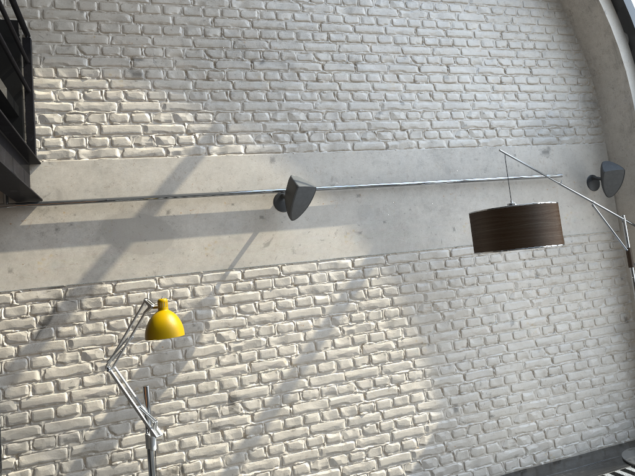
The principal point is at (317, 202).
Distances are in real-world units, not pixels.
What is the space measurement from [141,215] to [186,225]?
0.96 ft

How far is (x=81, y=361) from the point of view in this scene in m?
3.33

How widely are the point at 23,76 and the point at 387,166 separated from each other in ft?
8.14

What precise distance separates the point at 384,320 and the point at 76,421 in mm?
2095

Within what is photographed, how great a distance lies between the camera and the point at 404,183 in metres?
4.13

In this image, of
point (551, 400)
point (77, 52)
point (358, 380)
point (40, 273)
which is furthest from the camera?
point (551, 400)

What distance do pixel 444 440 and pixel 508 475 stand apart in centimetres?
58

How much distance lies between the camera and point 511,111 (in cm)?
460

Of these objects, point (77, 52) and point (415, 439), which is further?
point (415, 439)

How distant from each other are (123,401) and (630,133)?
14.5ft

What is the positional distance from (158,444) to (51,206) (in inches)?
63.5

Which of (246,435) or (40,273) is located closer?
(40,273)

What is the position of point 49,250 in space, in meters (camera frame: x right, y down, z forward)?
(-1.64, 0.29, 3.35)

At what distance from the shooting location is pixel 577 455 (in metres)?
4.33

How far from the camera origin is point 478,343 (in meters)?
4.19

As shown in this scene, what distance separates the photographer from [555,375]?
4.38 meters

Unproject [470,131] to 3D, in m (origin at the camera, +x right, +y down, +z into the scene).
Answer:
(1.24, -0.58, 4.45)

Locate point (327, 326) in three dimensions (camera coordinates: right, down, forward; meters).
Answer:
(0.07, 0.87, 3.84)

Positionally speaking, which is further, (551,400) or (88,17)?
(551,400)

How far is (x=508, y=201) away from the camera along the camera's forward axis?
4.47 m

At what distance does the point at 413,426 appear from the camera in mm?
3952

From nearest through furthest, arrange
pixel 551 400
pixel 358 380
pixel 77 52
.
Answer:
1. pixel 77 52
2. pixel 358 380
3. pixel 551 400

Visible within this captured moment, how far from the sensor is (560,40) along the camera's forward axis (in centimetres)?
489
